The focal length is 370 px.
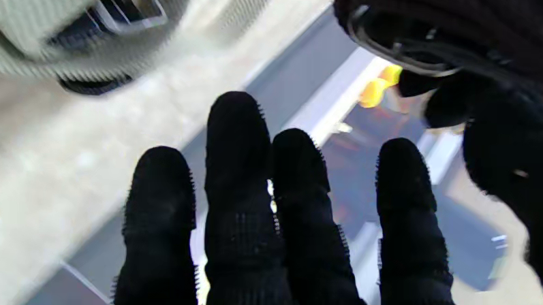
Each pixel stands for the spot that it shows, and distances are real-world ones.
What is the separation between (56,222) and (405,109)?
16.35 inches

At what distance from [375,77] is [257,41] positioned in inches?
6.97

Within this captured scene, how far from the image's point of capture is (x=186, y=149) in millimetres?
476

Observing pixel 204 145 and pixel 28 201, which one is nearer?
pixel 28 201

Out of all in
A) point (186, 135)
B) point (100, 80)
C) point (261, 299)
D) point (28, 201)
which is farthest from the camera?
point (186, 135)

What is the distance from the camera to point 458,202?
0.43 m

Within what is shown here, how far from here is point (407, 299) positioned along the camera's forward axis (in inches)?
4.11

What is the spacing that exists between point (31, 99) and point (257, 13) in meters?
0.20

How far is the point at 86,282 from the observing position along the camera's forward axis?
0.40 m

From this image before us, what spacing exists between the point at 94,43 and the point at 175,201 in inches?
5.62

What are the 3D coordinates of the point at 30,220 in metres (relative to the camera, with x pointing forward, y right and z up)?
(0.329, -0.193, -0.056)

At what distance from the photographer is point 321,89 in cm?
51.9

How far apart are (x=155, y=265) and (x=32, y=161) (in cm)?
22.7

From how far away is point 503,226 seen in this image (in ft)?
1.36

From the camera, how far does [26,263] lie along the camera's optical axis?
363 mm

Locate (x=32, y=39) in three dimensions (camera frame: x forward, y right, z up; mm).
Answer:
(182, -106, 51)

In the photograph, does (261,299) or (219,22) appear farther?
(219,22)

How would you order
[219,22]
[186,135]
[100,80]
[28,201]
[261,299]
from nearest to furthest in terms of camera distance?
[261,299] < [100,80] < [28,201] < [219,22] < [186,135]

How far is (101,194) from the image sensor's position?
0.40 m

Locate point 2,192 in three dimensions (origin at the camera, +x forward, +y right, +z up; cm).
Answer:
(28.2, -18.3, -2.7)

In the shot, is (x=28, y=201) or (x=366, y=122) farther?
(x=366, y=122)

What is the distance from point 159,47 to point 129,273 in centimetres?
19.0

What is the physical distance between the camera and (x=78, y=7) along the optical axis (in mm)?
181
